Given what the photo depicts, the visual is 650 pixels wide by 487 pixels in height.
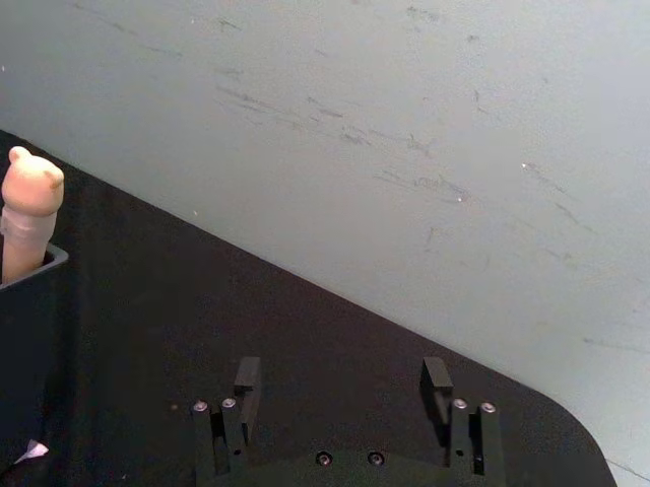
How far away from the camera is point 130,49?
42.6 centimetres

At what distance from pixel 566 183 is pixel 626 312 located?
14.4cm

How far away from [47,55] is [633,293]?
67.0 centimetres

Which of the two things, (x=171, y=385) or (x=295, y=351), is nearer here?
(x=171, y=385)

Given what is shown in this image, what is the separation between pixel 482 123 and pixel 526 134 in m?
0.039

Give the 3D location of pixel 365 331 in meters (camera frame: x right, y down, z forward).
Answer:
(0.044, 0.090, 0.412)

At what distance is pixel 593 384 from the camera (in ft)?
1.362

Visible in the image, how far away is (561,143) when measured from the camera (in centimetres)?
34.5

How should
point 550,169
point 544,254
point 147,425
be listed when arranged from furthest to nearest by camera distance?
point 544,254
point 550,169
point 147,425

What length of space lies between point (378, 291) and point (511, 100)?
0.748 ft

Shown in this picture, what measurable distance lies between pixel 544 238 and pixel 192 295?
0.336m

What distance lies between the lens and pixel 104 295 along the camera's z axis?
1.106 ft

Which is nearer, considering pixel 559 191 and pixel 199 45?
pixel 559 191

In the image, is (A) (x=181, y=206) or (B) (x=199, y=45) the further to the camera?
(A) (x=181, y=206)

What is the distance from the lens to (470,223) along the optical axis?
39.1 cm

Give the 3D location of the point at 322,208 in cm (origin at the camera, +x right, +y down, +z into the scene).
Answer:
(0.0, -3.8, 42.9)

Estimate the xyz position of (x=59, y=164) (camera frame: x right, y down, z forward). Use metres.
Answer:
(-0.316, -0.095, 0.476)

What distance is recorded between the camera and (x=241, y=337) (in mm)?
353

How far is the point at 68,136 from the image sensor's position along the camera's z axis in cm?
48.7

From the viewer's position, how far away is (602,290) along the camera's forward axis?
1.245 feet

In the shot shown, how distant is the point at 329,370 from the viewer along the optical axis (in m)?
0.357

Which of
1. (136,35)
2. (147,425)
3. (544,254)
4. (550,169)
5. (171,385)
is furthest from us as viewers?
(136,35)

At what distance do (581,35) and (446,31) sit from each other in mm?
104
